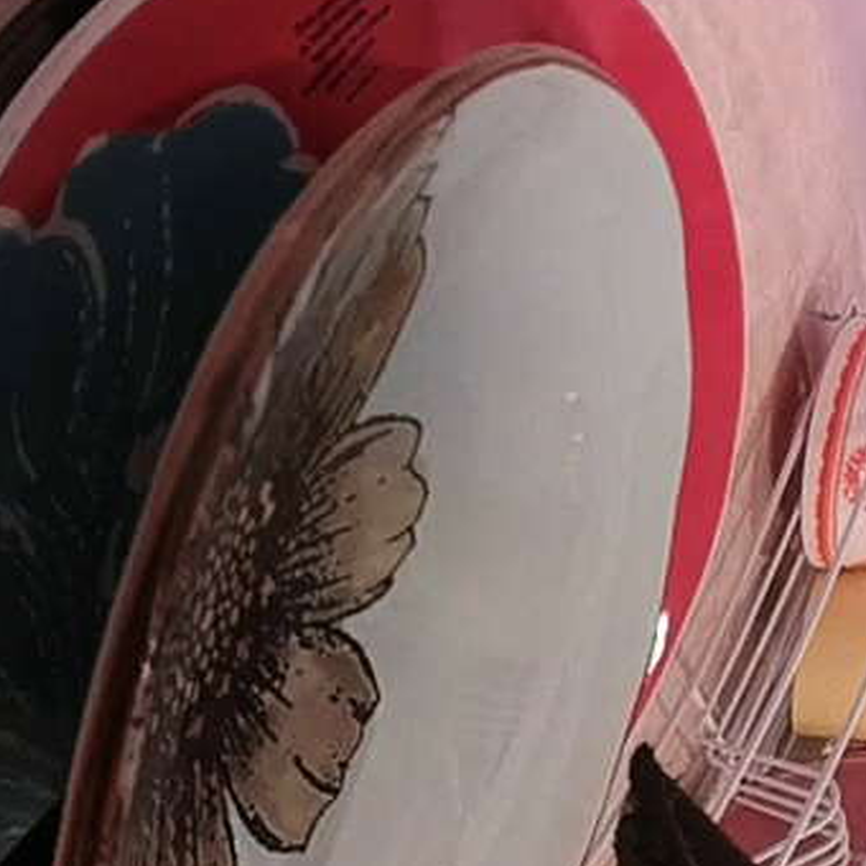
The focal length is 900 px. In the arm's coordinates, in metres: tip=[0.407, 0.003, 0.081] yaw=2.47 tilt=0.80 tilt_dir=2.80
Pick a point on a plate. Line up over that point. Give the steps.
Plate: pixel (268, 34)
Where the gripper would land: (72, 611)
Gap right in the image: about 0.022 m
Gap up in the image: about 0.090 m
Image right, in the arm's axes = (cos(yaw), sin(yaw)) = (cos(2.47), sin(2.47)) = (-0.783, 0.622)
Image up, in the arm's axes = (-sin(yaw), cos(yaw)) = (-0.622, -0.783)
Move = gap right * image right + gap up * image up = 0.022 * (-0.783, 0.622) + 0.090 * (-0.622, -0.783) = (-0.073, -0.057) m
New position = tip + move = (0.407, 0.003) + (-0.073, -0.057) = (0.334, -0.054) m
Distance to move = sqrt((-0.073)^2 + (-0.057)^2) = 0.093 m
Lined up to begin with (within 0.02 m)? 0.093 >= 0.02, so no
